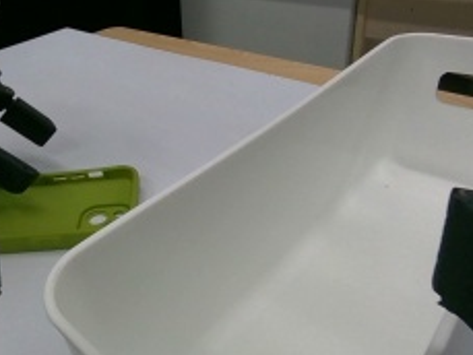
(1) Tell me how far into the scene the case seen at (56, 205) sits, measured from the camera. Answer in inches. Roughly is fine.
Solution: 12 in
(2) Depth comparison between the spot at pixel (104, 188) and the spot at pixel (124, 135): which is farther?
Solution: the spot at pixel (124, 135)
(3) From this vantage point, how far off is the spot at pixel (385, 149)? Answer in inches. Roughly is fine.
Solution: 13 in
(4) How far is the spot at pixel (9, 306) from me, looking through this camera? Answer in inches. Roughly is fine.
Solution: 9 in
